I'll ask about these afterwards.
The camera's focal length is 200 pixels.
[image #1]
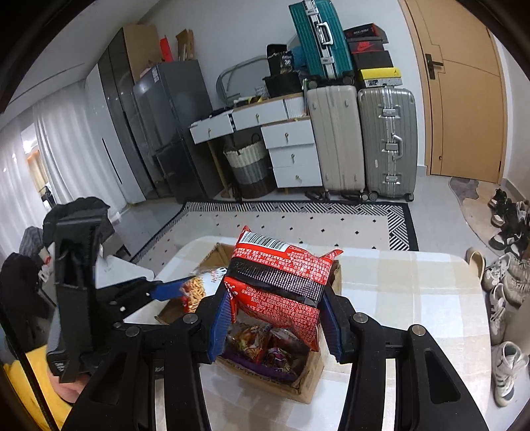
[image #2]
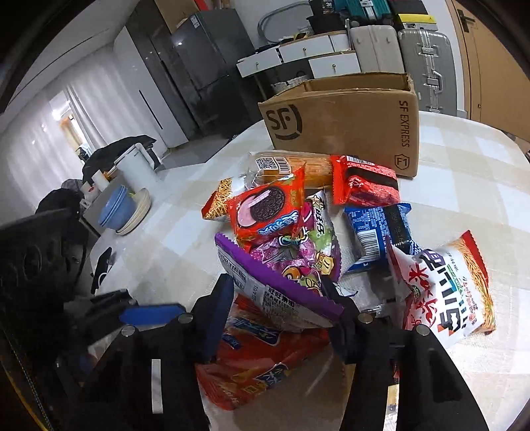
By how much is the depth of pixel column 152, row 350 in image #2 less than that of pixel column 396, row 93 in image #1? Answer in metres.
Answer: 0.76
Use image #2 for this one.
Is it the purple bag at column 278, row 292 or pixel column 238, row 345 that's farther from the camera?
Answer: pixel column 238, row 345
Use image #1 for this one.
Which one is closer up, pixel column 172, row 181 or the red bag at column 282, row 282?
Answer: red bag at column 282, row 282
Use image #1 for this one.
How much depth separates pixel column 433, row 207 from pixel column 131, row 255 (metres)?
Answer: 0.48
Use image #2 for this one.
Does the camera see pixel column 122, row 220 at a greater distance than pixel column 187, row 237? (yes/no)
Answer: Yes.
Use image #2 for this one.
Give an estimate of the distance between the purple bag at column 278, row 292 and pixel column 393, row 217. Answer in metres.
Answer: 0.11
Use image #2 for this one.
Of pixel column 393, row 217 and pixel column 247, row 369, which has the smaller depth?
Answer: pixel column 247, row 369
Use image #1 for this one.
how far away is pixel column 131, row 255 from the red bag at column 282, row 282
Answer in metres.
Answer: 2.02
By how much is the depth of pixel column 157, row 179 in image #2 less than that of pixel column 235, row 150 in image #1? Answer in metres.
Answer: 0.64
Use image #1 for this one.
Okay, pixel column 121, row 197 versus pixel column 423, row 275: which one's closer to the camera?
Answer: pixel column 423, row 275
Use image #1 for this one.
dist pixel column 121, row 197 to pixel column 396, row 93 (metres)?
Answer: 3.97
